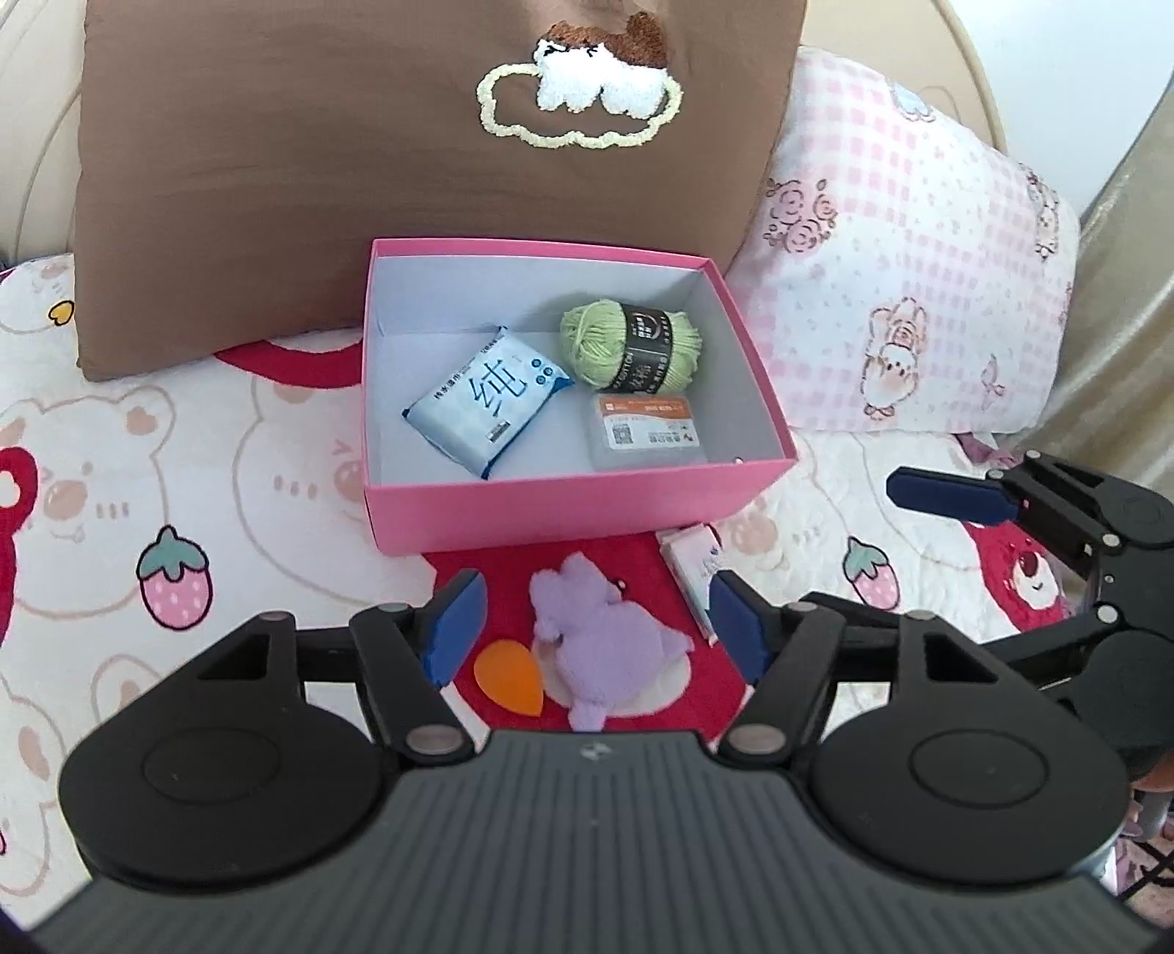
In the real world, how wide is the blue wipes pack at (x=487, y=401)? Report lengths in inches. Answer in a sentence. The width across the blue wipes pack at (x=487, y=401) works out to 2.9 in.
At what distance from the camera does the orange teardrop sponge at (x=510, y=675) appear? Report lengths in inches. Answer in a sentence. The distance from the camera to the orange teardrop sponge at (x=510, y=675) is 12.8 in.
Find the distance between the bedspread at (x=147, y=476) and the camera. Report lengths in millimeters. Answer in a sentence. From where the picture was taken, the bedspread at (x=147, y=476) is about 320 mm away.
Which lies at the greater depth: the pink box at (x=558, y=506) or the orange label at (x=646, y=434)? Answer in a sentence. Measured from the camera, the farther of the pink box at (x=558, y=506) and the orange label at (x=646, y=434) is the orange label.
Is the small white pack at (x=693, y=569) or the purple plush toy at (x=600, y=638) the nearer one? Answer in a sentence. Between the small white pack at (x=693, y=569) and the purple plush toy at (x=600, y=638), the lens is nearest to the purple plush toy.
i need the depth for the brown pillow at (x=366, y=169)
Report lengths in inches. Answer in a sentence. From where the picture was taken, the brown pillow at (x=366, y=169) is about 13.3 in away.
